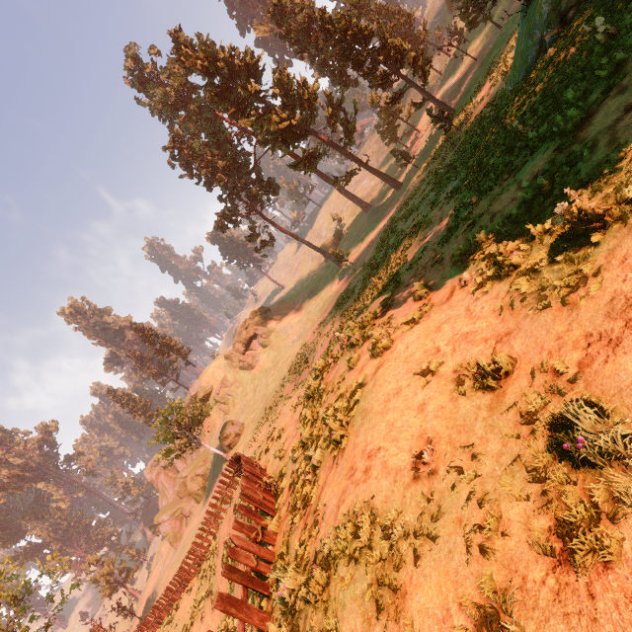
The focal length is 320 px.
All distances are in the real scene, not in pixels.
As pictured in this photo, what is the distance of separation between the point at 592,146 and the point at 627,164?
1892mm

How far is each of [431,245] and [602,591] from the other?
13.2m

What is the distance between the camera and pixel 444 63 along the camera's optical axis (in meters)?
52.4

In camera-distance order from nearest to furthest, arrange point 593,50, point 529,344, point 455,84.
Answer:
point 529,344
point 593,50
point 455,84

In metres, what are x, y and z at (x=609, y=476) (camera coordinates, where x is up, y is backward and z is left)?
(-1.54, -3.04, -2.82)

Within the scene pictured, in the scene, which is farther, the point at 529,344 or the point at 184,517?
the point at 184,517

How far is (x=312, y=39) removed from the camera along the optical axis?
36156mm

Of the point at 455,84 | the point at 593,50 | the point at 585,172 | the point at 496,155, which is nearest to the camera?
the point at 585,172

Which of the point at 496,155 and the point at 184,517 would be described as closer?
the point at 496,155

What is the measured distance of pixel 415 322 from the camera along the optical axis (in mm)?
8469

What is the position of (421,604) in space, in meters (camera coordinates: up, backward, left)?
(-3.34, -3.65, -1.21)

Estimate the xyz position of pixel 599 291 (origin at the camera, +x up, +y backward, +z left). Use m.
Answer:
(0.34, -4.44, -3.99)

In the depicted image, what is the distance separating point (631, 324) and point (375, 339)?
18.7 ft

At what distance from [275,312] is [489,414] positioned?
5285cm

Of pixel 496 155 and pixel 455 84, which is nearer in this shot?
pixel 496 155

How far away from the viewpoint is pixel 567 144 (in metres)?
7.88

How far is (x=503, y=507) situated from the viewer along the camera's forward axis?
12.1 feet

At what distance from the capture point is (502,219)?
29.8ft

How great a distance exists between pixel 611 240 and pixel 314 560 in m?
7.09

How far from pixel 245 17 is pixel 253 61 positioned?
6112 centimetres

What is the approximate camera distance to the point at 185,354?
59938 mm

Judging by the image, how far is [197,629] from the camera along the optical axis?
1792cm

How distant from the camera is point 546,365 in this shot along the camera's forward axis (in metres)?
4.45
